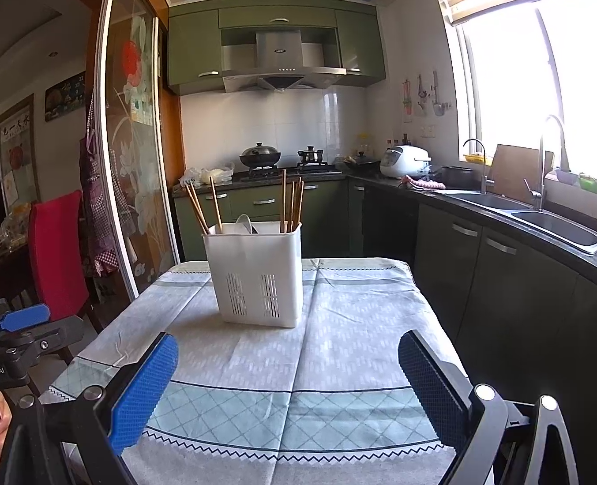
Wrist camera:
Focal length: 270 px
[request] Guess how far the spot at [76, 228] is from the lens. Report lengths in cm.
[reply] About 99.8 centimeters.
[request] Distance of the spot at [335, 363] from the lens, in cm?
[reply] Maybe 33.3 centimeters.
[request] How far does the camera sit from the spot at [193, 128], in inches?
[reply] That's 83.3 inches.
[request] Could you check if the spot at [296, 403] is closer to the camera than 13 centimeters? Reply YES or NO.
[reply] NO
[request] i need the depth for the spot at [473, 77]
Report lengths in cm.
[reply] 124.1 centimeters.
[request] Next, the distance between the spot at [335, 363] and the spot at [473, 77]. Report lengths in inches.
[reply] Roughly 74.2 inches in a straight line.
